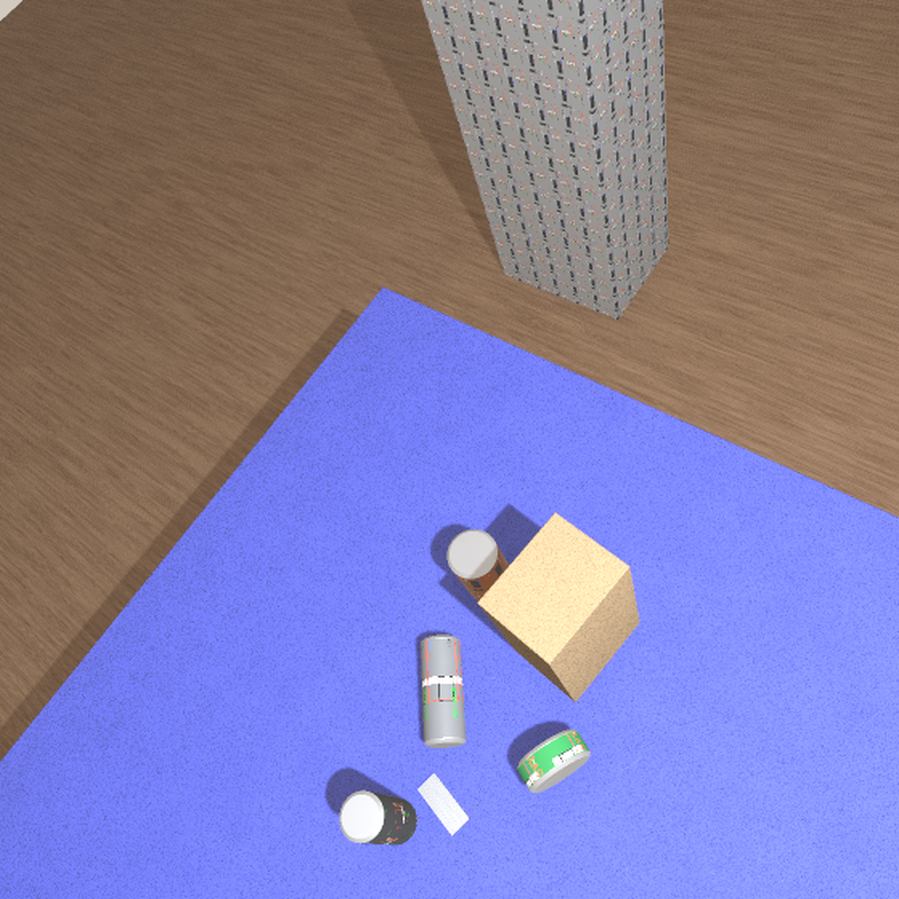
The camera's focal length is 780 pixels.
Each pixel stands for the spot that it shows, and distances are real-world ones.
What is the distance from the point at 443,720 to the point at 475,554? 208 millimetres
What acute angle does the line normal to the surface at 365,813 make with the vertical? 0°
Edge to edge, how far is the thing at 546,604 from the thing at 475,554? 56 millimetres
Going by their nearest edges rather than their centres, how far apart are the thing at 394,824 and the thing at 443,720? 69 millimetres
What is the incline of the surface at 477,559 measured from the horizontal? 0°
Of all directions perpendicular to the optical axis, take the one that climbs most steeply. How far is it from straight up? 59°
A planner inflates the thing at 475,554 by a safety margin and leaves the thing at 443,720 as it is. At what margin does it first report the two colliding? 60 millimetres
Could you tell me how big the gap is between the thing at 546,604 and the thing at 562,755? 38 millimetres
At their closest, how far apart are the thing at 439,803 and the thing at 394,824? 16 millimetres
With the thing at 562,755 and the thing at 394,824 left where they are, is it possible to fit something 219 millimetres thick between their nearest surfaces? No
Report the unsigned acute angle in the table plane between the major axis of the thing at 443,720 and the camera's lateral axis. 87°
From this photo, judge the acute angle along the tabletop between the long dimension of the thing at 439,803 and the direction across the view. 49°
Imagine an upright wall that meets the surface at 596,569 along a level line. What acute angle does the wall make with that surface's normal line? 0°
